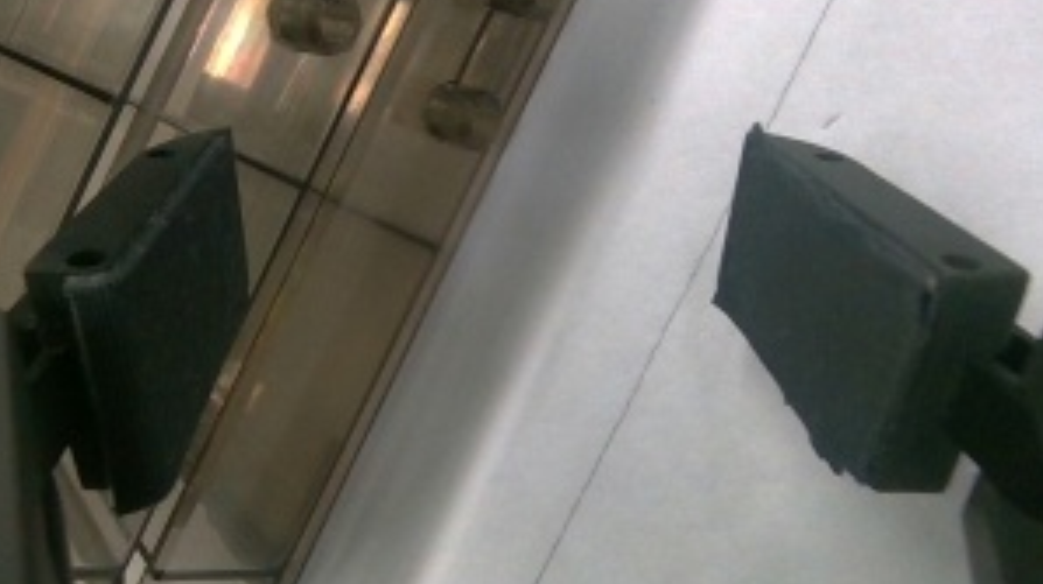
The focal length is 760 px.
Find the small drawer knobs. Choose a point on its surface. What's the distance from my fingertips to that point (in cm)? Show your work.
Where the fingertips would meet: pixel (467, 222), depth ≈ 10.8 cm
Small drawer knobs: pixel (316, 12), depth ≈ 11.1 cm
Ahead = object depth - fingertip depth = 11.1 - 10.8 = 0.3 cm
Right of the fingertips ≈ -2.2 cm
Down from the fingertips ≈ -3.1 cm
Distance = sqrt(ahead^2 + right^2 + down^2) = sqrt(0.3^2 + (-2.2)^2 + (-3.1)^2) = 3.8 cm
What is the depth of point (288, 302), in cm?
13.1
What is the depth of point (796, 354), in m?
0.087
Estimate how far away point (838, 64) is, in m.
0.112
